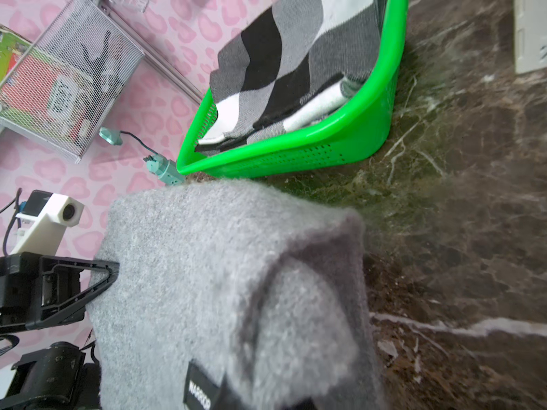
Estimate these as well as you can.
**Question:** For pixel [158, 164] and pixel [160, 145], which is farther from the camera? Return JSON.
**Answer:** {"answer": "pixel [160, 145]"}

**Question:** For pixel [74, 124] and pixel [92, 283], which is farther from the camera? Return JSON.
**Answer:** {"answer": "pixel [74, 124]"}

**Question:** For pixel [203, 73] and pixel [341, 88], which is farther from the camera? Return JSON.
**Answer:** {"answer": "pixel [203, 73]"}

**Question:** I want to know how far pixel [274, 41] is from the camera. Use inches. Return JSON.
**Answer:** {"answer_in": 14.5}

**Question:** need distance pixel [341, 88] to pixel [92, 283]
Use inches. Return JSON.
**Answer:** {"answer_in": 12.7}

